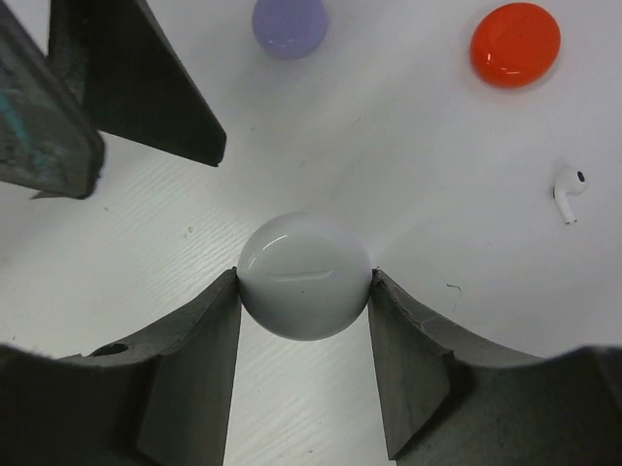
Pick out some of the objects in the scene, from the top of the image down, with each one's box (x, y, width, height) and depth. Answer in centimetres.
1. purple round object: [252, 0, 76, 59], 24.5 cm
2. red round object: [470, 3, 91, 85], 21.7 cm
3. white wireless earbud: [553, 167, 34, 57], 21.6 cm

